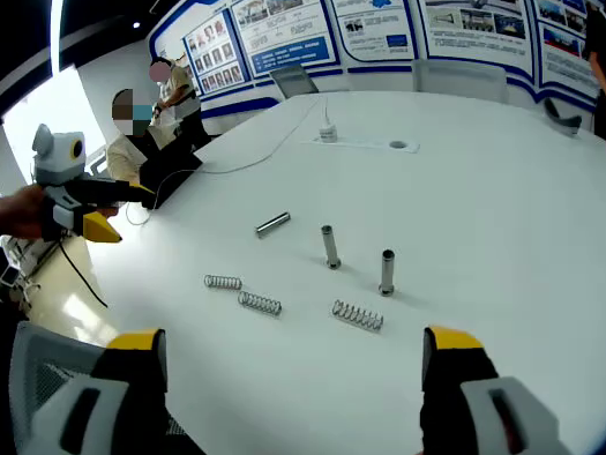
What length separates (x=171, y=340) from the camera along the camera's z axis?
0.794 feet

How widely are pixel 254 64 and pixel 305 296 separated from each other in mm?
2936

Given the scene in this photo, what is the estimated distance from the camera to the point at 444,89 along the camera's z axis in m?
0.758

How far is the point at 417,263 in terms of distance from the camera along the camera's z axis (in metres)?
0.253

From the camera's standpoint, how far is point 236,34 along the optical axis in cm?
213.4

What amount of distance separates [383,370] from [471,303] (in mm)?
113

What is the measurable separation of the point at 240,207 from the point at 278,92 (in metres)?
2.577

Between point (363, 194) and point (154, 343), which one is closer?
point (154, 343)

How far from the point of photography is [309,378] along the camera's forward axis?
7.41 inches

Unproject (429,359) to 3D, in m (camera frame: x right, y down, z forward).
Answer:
(0.051, 0.054, 0.078)

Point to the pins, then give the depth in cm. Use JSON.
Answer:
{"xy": [328, 246], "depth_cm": 25.8}

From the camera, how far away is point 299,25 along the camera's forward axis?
1.765 meters

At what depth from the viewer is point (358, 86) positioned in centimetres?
197.4

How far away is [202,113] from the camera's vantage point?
3.456 m

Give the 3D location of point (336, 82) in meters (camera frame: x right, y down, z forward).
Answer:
(0.340, -1.417, 2.066)

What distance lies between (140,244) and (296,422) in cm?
44.4

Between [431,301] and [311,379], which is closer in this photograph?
[311,379]

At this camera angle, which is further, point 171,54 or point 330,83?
point 171,54
